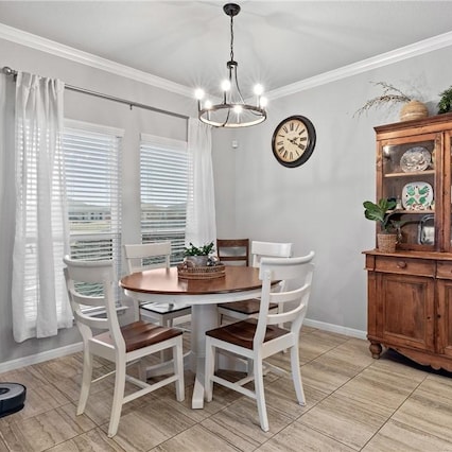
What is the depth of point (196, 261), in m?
2.635
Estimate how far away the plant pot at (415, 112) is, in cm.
307.0
